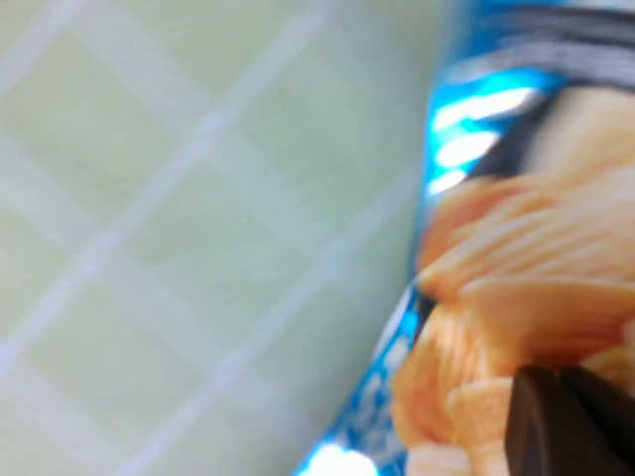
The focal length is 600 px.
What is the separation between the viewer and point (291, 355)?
17.4cm

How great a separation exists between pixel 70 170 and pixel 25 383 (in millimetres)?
63

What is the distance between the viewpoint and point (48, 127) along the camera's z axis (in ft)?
0.54

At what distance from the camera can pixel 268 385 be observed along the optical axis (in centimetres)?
17.5

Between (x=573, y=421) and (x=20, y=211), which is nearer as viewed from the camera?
(x=573, y=421)

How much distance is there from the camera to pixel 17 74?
0.16 metres

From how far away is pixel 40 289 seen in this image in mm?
170

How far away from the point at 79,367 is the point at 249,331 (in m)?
0.05

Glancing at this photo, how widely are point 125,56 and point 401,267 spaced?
0.308ft

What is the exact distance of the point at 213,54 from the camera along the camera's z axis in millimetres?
161

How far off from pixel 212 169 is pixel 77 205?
0.04 m

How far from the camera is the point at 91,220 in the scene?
16.7cm

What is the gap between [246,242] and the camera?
0.17 metres

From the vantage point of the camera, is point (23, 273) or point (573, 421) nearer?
point (573, 421)

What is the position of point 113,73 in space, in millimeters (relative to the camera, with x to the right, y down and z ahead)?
(-54, -47, 161)

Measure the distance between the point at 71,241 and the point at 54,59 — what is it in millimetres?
49

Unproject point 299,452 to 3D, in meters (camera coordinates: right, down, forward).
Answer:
(-0.005, 0.060, 0.179)

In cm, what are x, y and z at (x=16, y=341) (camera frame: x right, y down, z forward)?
(-8.5, 2.6, 17.2)

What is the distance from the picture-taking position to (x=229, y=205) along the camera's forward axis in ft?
0.55

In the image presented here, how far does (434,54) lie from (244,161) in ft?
0.19

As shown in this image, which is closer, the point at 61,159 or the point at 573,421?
the point at 573,421
